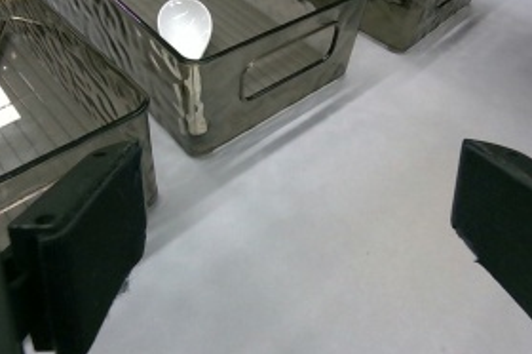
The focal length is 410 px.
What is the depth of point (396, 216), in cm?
24.6
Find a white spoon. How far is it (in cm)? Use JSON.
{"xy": [185, 18], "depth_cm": 32.8}
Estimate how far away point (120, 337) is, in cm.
18.7
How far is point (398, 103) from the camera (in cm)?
31.5
